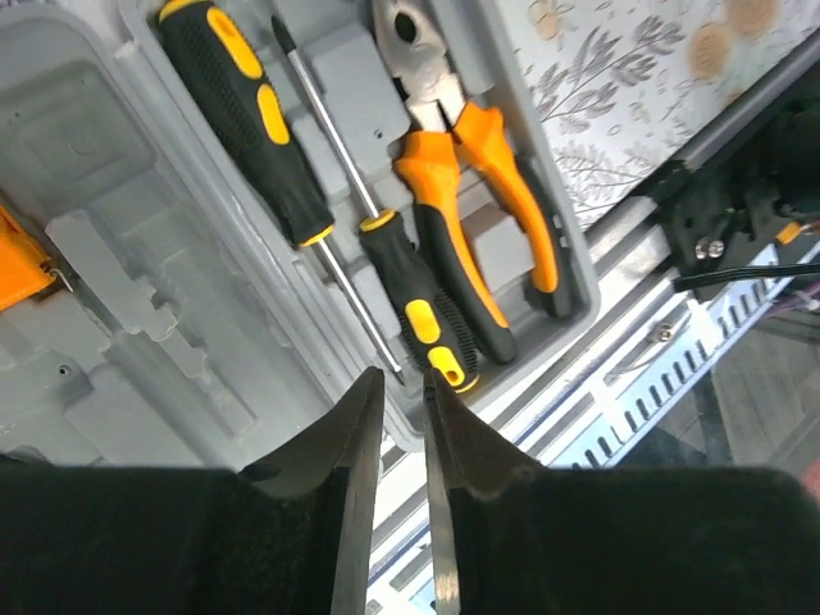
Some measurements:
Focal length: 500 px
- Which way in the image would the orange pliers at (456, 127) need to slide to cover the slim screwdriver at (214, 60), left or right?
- left
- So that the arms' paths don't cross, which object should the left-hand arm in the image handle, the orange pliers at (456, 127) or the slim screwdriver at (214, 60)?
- the slim screwdriver
